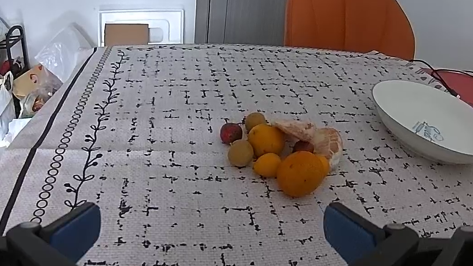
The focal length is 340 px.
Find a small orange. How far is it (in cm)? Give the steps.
Pixel: (302, 171)
Opposite edges: (278, 184), (322, 162)
Size in the image = sqrt((322 - 278)^2 + (184 - 162)^2) = 49 px
True size: about 4.4 cm
Distance = focal length * true size / size in the image = 340 * 4.4 / 49 = 30.5 cm
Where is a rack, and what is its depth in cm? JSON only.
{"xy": [16, 35], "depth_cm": 163.4}
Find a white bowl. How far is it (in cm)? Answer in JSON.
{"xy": [430, 121], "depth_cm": 43.9}
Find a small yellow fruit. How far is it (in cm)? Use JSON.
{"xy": [266, 165], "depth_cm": 31.9}
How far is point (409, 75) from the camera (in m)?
0.61
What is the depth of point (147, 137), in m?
0.36
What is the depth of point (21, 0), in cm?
160.1
